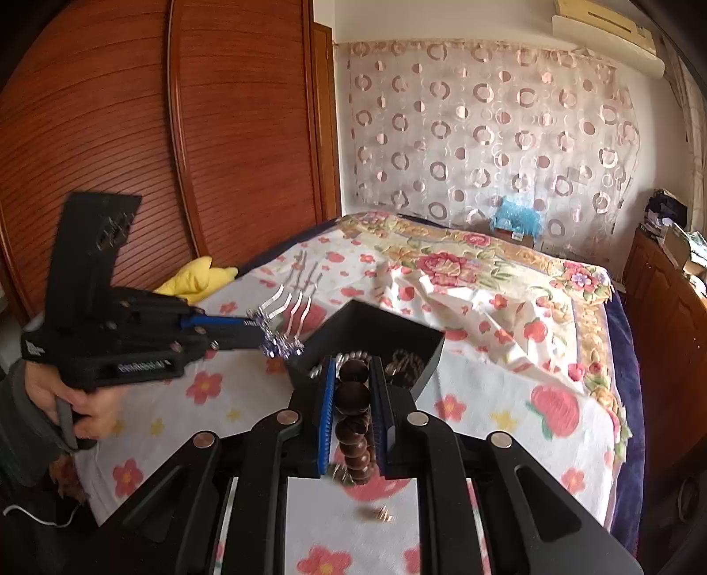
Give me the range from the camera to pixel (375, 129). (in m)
1.869 meters
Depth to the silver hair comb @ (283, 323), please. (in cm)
40.4 centimeters
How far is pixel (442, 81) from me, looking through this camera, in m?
1.388 meters
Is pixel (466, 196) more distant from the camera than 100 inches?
Nope
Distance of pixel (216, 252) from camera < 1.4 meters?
Yep
